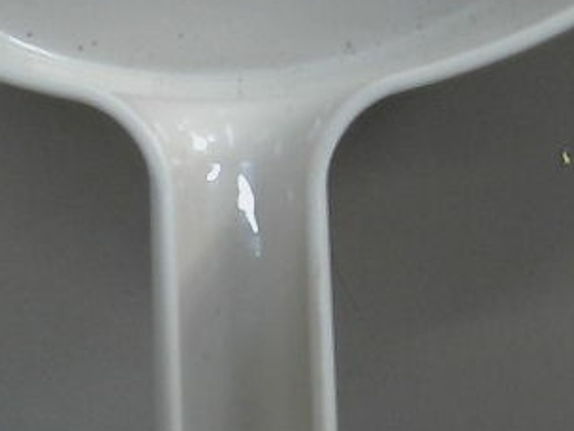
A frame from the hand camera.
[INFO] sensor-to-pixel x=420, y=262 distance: 25.0 centimeters
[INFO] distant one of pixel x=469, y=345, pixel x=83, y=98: pixel x=469, y=345
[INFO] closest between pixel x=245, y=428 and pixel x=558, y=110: pixel x=245, y=428
